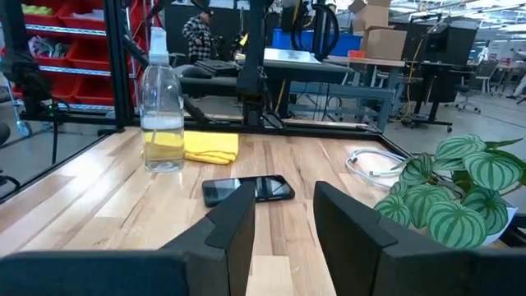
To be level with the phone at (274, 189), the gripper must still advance 0.31 meters.
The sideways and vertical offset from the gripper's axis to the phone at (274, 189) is 0.01 meters right and 0.17 meters down.
